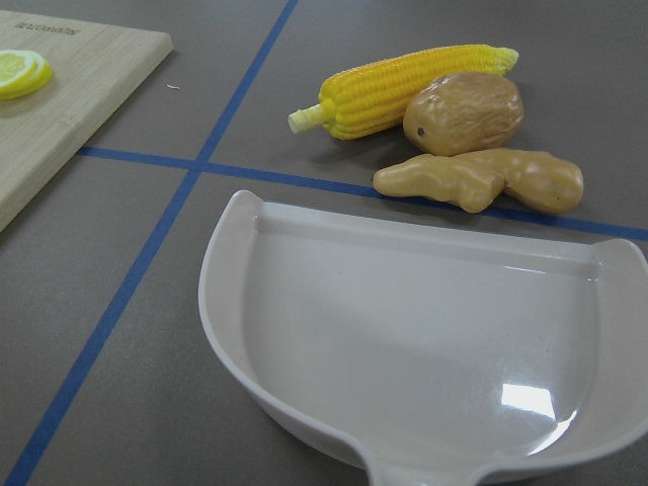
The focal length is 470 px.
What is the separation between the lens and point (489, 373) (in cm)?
24.5

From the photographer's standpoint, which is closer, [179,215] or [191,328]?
[191,328]

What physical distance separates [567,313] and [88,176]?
0.330 meters

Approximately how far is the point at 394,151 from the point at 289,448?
225 mm

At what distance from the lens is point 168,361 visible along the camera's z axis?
25.1 centimetres

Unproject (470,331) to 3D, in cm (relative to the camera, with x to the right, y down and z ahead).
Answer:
(8.0, 4.7, 26.0)

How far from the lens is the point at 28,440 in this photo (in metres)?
0.227

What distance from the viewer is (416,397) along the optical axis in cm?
23.7

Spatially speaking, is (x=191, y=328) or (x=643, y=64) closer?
(x=191, y=328)

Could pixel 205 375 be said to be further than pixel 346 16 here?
No

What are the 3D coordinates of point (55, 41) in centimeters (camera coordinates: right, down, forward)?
(-24.8, -18.9, 43.2)

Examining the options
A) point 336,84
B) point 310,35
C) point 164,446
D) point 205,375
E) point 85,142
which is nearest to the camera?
point 164,446

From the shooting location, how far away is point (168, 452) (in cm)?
22.3

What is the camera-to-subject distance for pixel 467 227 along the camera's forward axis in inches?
12.15

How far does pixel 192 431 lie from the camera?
22.9 cm

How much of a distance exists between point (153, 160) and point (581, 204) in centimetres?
30.7

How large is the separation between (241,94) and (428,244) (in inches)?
8.59

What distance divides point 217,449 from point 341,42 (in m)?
0.383

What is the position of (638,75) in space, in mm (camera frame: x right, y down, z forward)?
(280, -152, 417)

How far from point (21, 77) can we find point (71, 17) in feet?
0.577

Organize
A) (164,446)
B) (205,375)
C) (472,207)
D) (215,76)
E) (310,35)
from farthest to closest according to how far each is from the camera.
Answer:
(310,35) → (215,76) → (472,207) → (205,375) → (164,446)

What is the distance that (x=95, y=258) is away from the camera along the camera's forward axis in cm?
29.5

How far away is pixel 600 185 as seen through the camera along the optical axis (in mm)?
331
